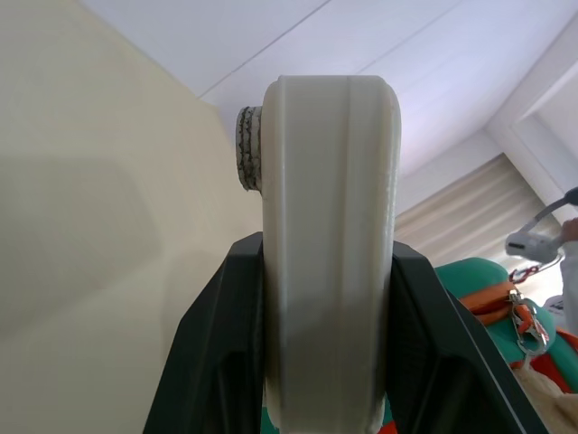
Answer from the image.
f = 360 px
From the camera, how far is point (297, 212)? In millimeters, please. 66 millimeters
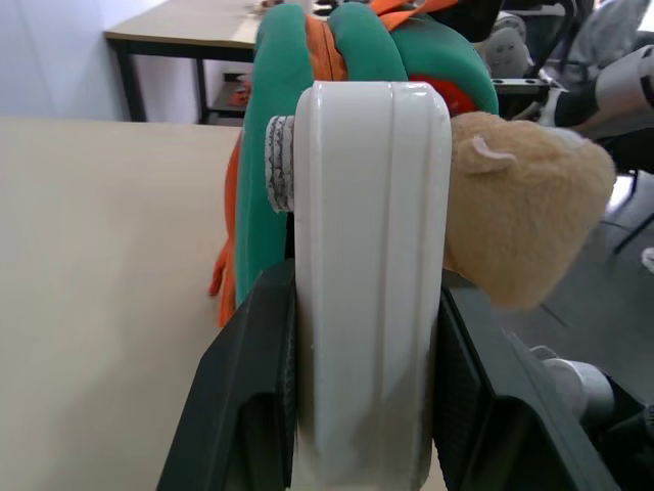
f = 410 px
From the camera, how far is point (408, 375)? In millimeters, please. 71 millimeters
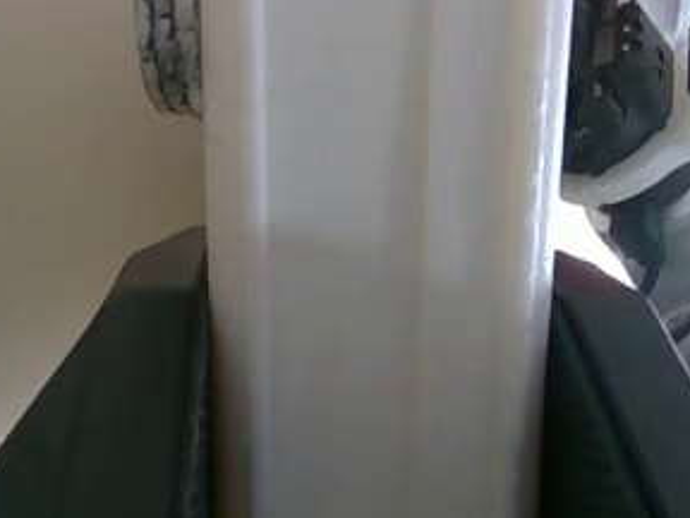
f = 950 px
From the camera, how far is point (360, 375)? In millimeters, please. 67 millimeters
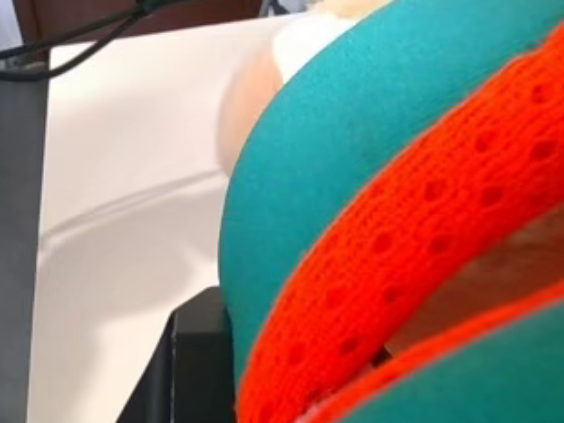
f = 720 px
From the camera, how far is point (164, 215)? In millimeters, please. 428 millimeters
